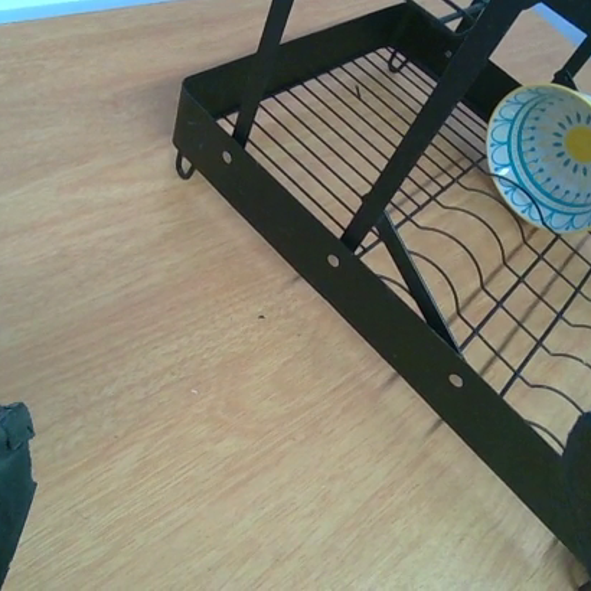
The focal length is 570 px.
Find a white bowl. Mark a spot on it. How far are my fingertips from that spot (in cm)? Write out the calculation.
Where the fingertips would meet: pixel (297, 440), depth ≈ 9.5 cm
White bowl: pixel (560, 150), depth ≈ 45.9 cm
Forward = object depth − fingertip depth = 45.9 − 9.5 = 36.4 cm
Right of the fingertips ≈ 21.7 cm
Down from the fingertips ≈ -10.7 cm
Straight-line distance = √(forward² + right² + down²) = √(36.4² + 21.7² + (-10.7)²) = 43.7 cm
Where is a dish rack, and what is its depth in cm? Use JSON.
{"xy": [338, 136], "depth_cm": 48.6}
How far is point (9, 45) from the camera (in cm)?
43.6
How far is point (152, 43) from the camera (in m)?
0.48
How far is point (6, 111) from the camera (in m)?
0.40
